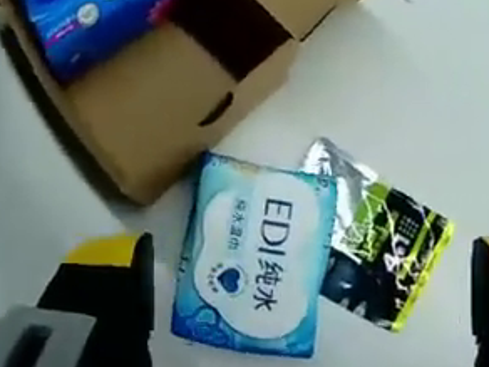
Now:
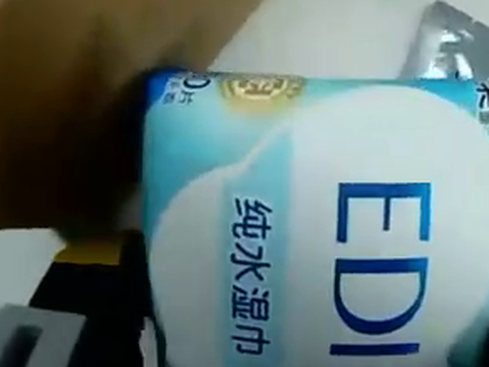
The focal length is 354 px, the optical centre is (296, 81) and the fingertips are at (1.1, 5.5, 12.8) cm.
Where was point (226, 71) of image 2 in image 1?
[228, 155]
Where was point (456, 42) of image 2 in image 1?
[327, 157]
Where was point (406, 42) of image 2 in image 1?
[303, 154]
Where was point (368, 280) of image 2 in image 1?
[272, 227]
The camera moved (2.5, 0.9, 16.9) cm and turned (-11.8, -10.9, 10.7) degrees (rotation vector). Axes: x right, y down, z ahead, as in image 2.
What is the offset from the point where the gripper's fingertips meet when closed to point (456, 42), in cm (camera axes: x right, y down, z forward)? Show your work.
Match in image 1: (327, 157)
Lens distortion: too large to triangulate
Estimated depth ≈ 13.6 cm
Right of the camera ≈ 6.6 cm
Down from the camera ≈ -1.6 cm
Offset = (right, down, depth) − fingertips = (6.6, -1.6, 13.6) − (1.1, 5.5, 12.8) = (5.5, -7.1, 0.8) cm
If I closed now, would that point be between the fingertips? no
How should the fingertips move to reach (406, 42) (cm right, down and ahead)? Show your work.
Match in image 1: (303, 154)
Lens distortion: too large to triangulate
Estimated depth ≈ 13.8 cm
Right of the camera = (x − centre x) × depth / focal length = (406 − 296) × 13.8 / 354 = 4.3 cm
Down from the camera = (y − centre y) × depth / focal length = (42 − 81) × 13.8 / 354 = -1.5 cm
Offset = (right, down, depth) − fingertips = (4.3, -1.5, 13.8) − (1.1, 5.5, 12.8) = (3.2, -7.0, 1.0) cm
If I closed now, would that point be between the fingertips? no
